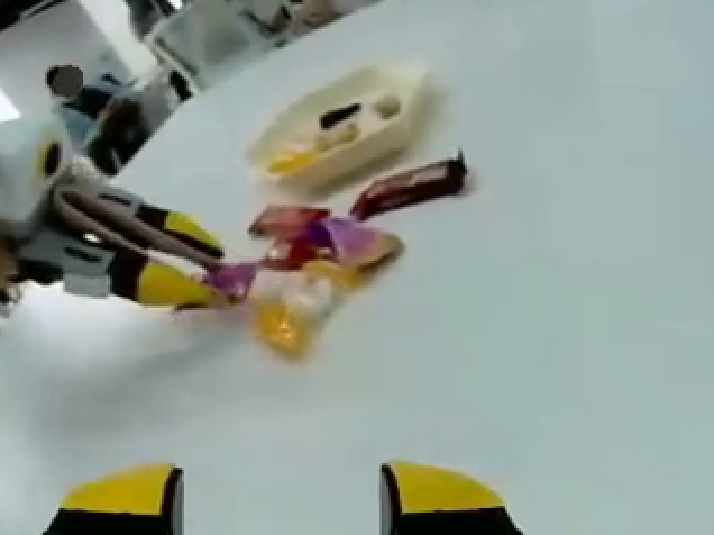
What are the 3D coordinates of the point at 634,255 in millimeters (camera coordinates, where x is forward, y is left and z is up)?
(216, -144, 5)

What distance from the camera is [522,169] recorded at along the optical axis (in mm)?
311

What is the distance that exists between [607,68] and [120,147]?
8.618 feet

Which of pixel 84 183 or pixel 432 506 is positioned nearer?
pixel 432 506

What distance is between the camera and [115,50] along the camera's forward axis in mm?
4605

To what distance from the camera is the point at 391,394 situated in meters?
0.230

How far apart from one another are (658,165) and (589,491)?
0.199 meters

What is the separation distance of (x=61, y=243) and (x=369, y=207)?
0.219 meters

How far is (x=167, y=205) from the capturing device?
0.606 meters

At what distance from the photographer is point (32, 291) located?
2.165 feet

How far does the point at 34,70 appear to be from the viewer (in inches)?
158.40

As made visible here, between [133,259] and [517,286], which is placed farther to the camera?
[133,259]

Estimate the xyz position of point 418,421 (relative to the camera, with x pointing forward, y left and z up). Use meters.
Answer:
(0.212, -0.030, -0.071)

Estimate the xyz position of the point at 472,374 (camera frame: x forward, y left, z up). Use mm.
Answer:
(217, -55, -50)

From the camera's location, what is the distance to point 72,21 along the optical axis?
4.467 meters

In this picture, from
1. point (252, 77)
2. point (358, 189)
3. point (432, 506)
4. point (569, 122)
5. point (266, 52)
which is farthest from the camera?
point (266, 52)

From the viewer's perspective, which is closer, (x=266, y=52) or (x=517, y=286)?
(x=517, y=286)

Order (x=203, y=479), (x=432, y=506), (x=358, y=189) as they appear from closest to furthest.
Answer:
1. (x=432, y=506)
2. (x=203, y=479)
3. (x=358, y=189)

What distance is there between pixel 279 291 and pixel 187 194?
35.8 cm

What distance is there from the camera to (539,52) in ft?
1.405

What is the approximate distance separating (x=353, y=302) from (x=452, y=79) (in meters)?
0.303

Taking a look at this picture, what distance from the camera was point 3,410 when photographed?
1.323ft

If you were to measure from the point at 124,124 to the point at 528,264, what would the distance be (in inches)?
104.08
